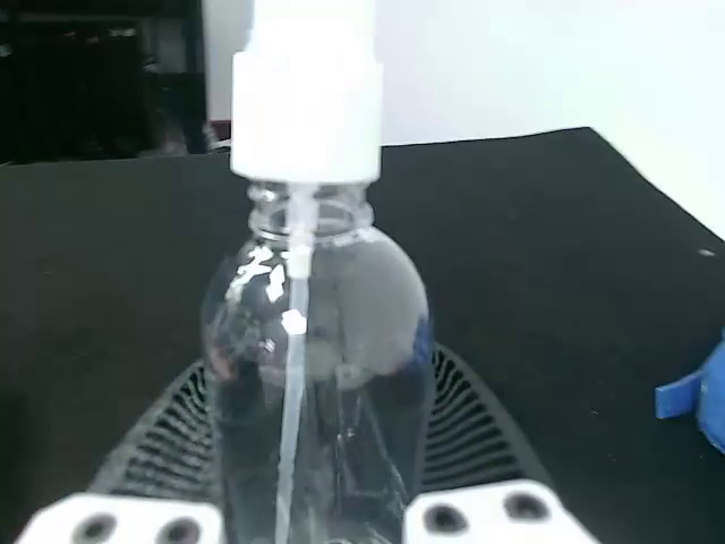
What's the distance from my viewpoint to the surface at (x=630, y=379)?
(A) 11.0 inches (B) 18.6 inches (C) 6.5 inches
(A) 11.0 inches
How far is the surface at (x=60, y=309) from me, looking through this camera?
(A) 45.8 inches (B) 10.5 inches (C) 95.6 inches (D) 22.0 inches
(B) 10.5 inches
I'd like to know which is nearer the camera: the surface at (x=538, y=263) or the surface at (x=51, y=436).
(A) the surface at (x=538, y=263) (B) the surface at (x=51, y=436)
(B) the surface at (x=51, y=436)
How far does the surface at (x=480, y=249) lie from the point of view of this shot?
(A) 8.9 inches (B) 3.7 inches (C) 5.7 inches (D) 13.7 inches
(D) 13.7 inches
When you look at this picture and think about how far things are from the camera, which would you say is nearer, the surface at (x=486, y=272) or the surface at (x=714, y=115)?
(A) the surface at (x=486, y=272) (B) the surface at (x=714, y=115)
(A) the surface at (x=486, y=272)
